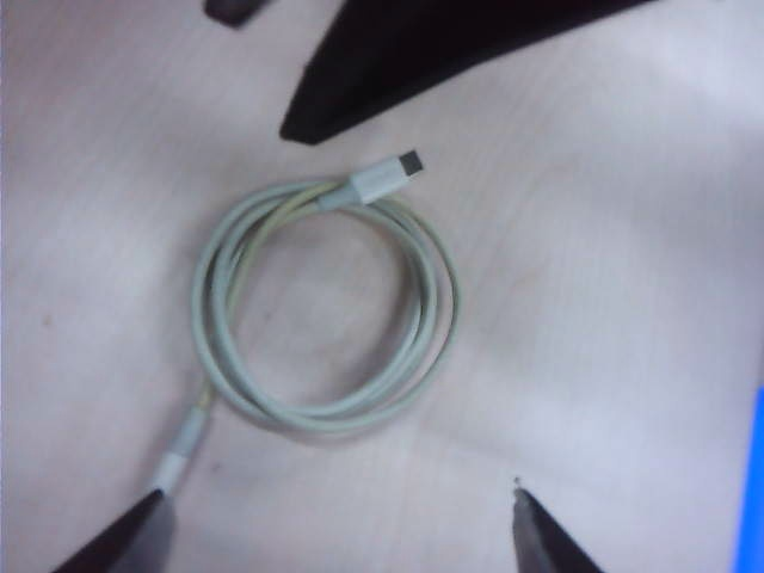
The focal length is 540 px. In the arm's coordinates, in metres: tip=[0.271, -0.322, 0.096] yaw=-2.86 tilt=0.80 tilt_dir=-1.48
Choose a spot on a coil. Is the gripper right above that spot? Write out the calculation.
Coil: at (322, 305)
Where the gripper would land: (314, 479)
Offset right in the image ≈ -0.001 m
Offset up in the image ≈ 0.052 m
Image right, in the arm's axes = (cos(yaw), sin(yaw)) = (cos(-2.86), sin(-2.86)) = (-0.961, -0.278)
Image up, in the arm's axes = (-sin(yaw), cos(yaw)) = (0.278, -0.961)
Move = offset right * image right + offset up * image up = -0.001 * (-0.961, -0.278) + 0.052 * (0.278, -0.961) = (0.015, -0.050) m
Goal = tip + move = (0.271, -0.322) + (0.015, -0.050) = (0.286, -0.372) m
Distance to move = sqrt(0.015^2 + (-0.050)^2) = 0.052 m
Lined up (within 0.02 m)? 0.052 >= 0.02, so no
